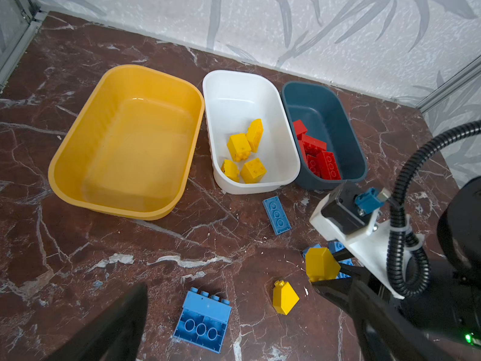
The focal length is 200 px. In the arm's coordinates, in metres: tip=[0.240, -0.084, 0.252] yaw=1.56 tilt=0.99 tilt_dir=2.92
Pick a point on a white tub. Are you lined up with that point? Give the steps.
White tub: at (251, 186)
Where the gripper would land, going straight down: (198, 296)
Error right in the picture ≈ 0.066 m
Error up in the picture ≈ 0.145 m
Picture right, in the arm's axes = (cos(yaw), sin(yaw)) = (cos(1.56), sin(1.56)) = (0.011, 1.000)
Picture up, in the arm's axes = (-sin(yaw), cos(yaw)) = (-1.000, 0.011)
Move = error right × picture right + error up × picture up = 0.066 × (0.011, 1.000) + 0.145 × (-1.000, 0.011) = (-0.144, 0.068) m
Goal = tip + move = (0.240, -0.084) + (-0.144, 0.068) = (0.096, -0.016) m
Length of the move = √((-0.144)² + 0.068²) = 0.159 m
Lined up (within 0.02 m)? 0.159 ≥ 0.02, so no
